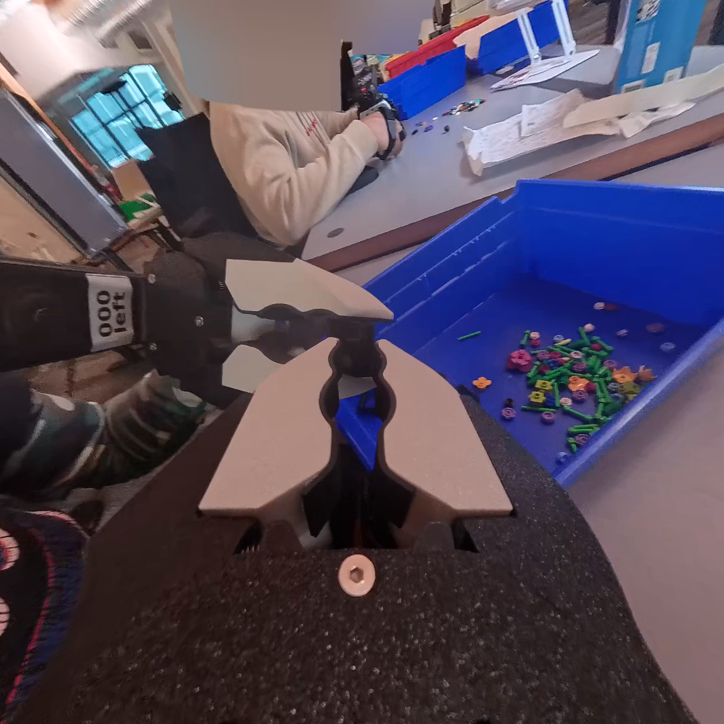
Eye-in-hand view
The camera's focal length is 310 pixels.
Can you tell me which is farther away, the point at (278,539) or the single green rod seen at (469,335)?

single green rod seen at (469,335)

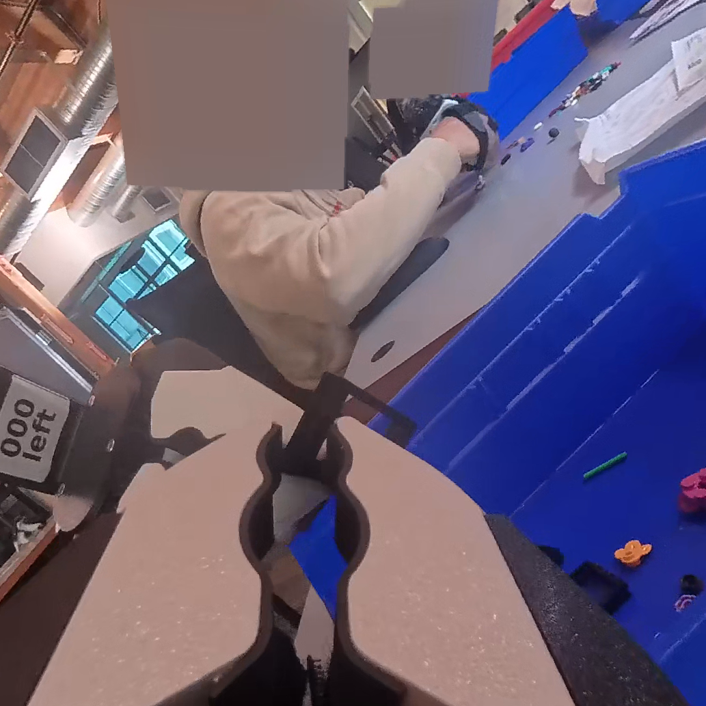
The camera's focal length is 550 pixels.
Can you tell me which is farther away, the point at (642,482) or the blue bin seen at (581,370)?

blue bin seen at (581,370)

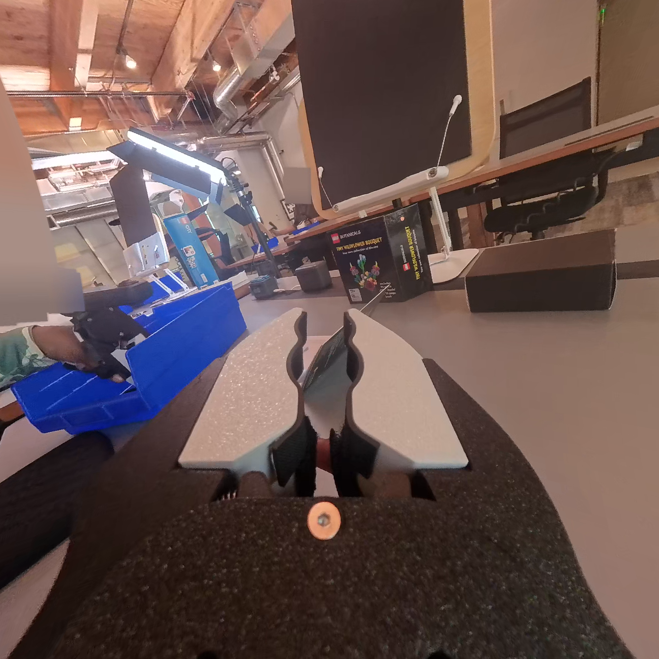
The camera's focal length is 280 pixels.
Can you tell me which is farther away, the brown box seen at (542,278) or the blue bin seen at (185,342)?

blue bin

